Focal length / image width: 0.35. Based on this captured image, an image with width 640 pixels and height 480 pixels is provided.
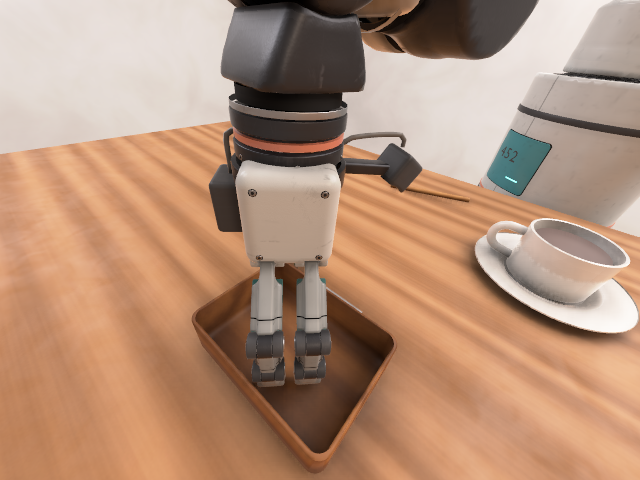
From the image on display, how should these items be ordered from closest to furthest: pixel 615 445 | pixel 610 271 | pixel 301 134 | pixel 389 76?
pixel 301 134
pixel 615 445
pixel 610 271
pixel 389 76

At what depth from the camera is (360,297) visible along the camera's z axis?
276 mm

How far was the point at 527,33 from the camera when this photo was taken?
1.533m

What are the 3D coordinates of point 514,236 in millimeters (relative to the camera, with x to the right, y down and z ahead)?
(298, -5, 375)

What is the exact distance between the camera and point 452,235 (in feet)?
1.275

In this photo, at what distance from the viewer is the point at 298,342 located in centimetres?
14.2

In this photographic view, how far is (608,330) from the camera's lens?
0.819 feet

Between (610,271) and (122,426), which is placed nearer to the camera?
(122,426)

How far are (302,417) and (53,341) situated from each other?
0.737 ft

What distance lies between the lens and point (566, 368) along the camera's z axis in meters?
0.229

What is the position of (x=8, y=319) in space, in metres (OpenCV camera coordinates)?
(-0.286, 0.073, 0.224)

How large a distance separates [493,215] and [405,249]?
0.749ft

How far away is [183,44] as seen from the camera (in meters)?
1.743

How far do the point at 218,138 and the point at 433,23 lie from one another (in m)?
0.668

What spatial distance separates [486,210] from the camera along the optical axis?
46.4 cm

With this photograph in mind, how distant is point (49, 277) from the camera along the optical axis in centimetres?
26.5

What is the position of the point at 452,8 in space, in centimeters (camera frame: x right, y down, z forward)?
(6.2, -10.8, 11.4)

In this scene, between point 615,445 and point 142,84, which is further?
point 142,84

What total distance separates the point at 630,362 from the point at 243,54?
0.413 metres

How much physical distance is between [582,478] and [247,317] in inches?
10.83

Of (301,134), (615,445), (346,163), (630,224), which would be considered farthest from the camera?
(630,224)

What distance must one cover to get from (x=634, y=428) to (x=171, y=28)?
2.490 m
